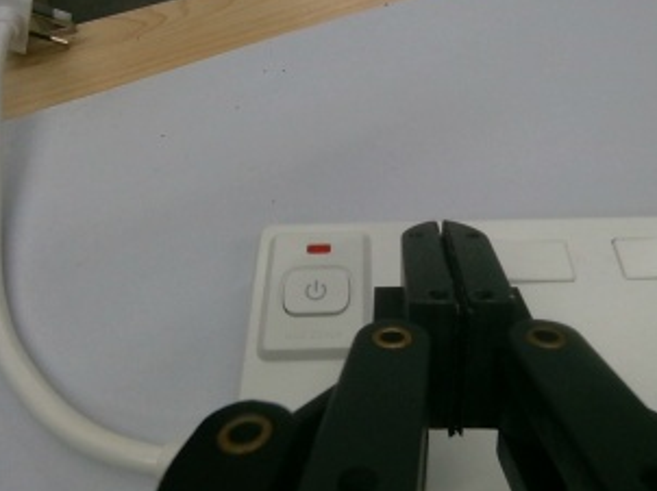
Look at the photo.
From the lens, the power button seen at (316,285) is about 12.9 cm away.
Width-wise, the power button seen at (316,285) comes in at 1.8 cm.
